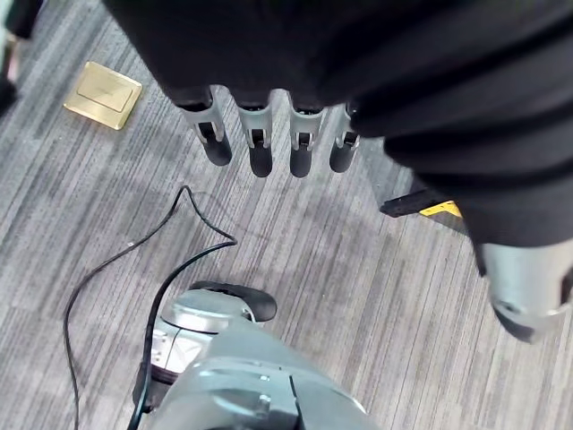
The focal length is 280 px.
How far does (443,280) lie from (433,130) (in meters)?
0.72

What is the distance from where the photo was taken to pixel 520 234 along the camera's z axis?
0.07 metres

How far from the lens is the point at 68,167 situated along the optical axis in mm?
527

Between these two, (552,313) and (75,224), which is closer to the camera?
(552,313)

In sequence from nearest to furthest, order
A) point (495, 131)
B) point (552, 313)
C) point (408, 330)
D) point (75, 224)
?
1. point (495, 131)
2. point (552, 313)
3. point (75, 224)
4. point (408, 330)

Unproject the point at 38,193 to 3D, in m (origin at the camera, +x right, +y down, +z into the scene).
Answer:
(-0.470, -0.065, 0.515)

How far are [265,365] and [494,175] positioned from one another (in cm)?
13.7

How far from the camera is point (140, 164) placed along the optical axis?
54.7 centimetres

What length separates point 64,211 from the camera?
1.712 feet

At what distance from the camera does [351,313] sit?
0.62m

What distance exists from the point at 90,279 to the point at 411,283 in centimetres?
67.0

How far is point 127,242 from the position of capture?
53.7 centimetres

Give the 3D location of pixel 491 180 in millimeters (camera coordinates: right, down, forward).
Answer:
(43, -11, 62)

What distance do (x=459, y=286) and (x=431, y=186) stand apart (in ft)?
2.42

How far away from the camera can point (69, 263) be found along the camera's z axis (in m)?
0.52

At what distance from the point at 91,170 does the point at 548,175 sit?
2.141 feet

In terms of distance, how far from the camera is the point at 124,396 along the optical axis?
52.5 cm

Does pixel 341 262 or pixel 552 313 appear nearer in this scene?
pixel 552 313

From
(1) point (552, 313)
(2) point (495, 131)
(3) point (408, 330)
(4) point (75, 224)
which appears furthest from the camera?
(3) point (408, 330)

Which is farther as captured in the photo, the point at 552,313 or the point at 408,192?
the point at 408,192

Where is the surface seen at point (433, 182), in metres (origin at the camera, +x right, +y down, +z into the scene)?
(0.037, -0.013, 0.074)

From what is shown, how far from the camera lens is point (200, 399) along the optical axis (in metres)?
0.12

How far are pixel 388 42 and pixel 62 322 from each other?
2.188ft
